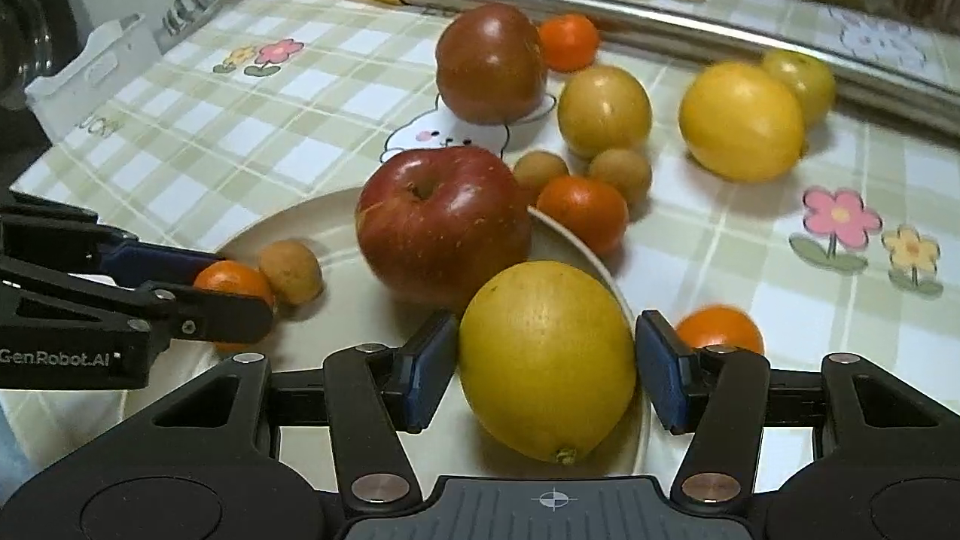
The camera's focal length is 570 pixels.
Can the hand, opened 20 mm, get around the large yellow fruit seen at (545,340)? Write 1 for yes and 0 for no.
0
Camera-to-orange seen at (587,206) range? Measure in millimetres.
224 mm.
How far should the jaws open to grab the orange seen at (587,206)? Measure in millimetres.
24 mm.
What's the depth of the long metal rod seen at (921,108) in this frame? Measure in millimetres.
275 mm.
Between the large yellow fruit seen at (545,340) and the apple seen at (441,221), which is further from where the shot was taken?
The apple.
